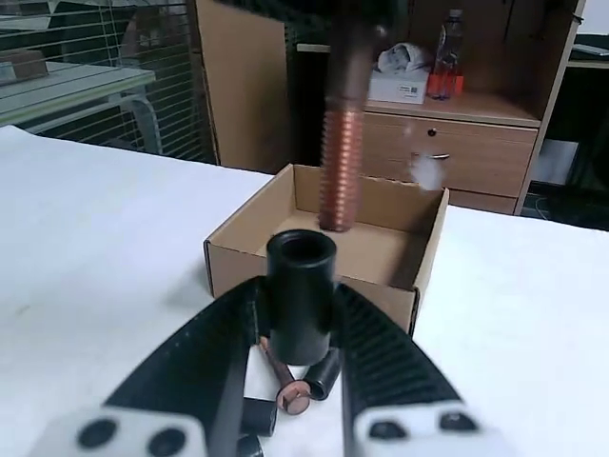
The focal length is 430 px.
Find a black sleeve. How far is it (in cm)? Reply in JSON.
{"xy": [302, 301], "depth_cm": 12.1}
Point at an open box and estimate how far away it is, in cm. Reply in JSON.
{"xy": [237, 259], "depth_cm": 30.3}
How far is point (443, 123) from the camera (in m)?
1.114
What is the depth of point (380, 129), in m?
1.179
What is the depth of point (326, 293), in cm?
12.4
